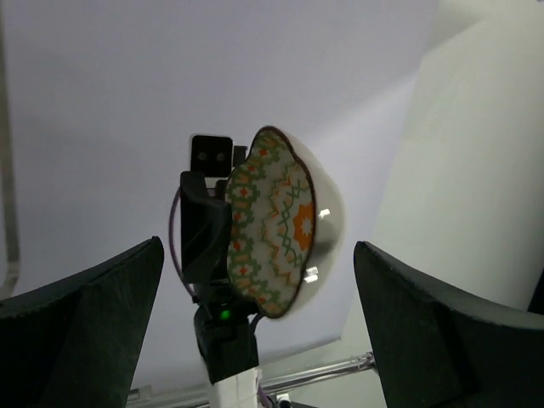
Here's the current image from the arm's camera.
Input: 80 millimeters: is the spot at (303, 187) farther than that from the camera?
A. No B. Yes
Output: B. Yes
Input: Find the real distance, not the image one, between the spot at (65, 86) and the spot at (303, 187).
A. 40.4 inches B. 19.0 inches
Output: B. 19.0 inches
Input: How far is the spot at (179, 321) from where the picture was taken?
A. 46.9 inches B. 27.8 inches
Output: B. 27.8 inches
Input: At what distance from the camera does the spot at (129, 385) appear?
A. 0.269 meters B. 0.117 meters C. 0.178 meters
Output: B. 0.117 meters
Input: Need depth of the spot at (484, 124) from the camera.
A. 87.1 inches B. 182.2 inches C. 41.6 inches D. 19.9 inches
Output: C. 41.6 inches
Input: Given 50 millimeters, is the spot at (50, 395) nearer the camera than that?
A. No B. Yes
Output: A. No
